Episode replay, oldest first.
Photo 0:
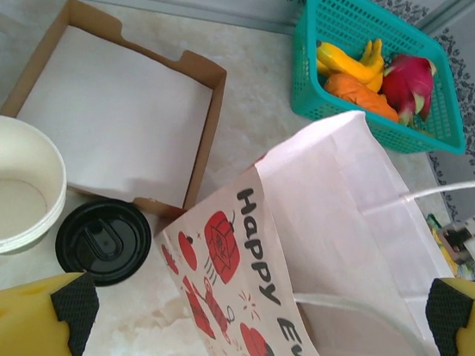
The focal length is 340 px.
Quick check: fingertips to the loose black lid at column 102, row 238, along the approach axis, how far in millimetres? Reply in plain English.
Roughly 218mm ahead of the tips.
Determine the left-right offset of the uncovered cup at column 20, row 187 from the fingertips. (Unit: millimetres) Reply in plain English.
Probably 222mm to the left.
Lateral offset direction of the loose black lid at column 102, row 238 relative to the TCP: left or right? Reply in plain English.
Looks like left.
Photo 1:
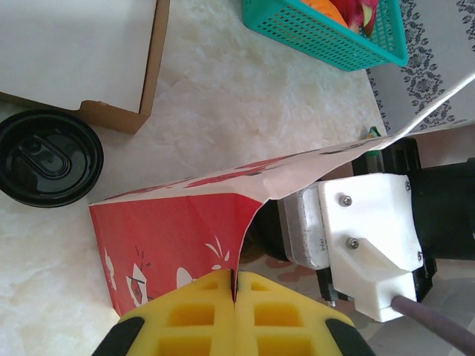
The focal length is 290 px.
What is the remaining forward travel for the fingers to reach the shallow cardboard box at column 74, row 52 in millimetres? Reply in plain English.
Around 267mm forward.
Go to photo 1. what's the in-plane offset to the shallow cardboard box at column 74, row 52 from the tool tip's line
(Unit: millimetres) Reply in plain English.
The offset is 172mm to the left and 60mm up.
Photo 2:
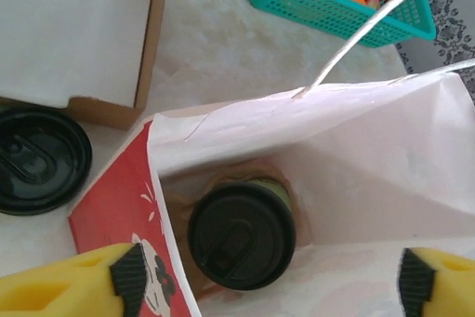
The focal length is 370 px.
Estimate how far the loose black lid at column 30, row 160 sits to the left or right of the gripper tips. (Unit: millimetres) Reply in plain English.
203mm to the left, approximately.
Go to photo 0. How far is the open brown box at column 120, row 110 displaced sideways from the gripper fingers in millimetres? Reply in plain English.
Maybe 177mm to the left.
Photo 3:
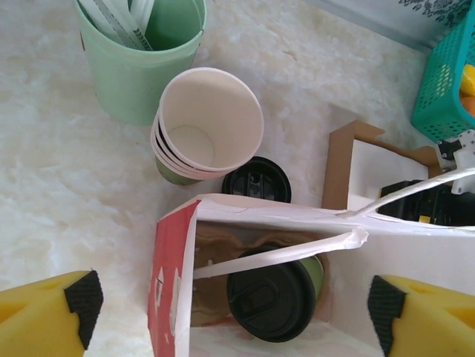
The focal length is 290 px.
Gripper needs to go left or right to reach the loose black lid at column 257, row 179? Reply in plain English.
Easy: right.
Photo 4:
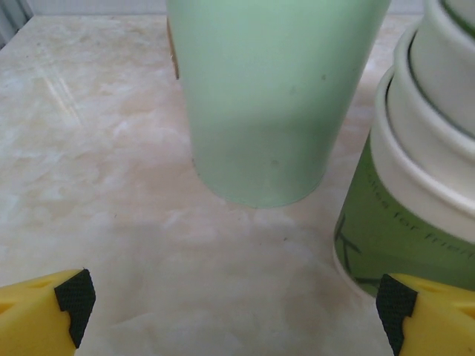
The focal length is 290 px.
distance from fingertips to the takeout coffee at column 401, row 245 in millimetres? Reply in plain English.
I estimate 66mm.
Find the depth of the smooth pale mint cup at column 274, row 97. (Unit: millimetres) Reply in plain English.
Its depth is about 128mm.
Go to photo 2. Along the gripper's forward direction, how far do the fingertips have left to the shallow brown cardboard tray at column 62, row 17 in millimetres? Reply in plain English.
Roughly 310mm.
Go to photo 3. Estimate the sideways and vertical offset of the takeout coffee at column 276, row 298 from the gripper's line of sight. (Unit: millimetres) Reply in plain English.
Correction is 38mm to the right and 141mm down.
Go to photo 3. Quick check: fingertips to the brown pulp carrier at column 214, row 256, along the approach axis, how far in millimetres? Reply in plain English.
207mm in the pointing direction.
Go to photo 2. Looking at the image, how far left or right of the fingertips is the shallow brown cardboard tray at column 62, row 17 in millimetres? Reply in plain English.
Just about 213mm to the left.
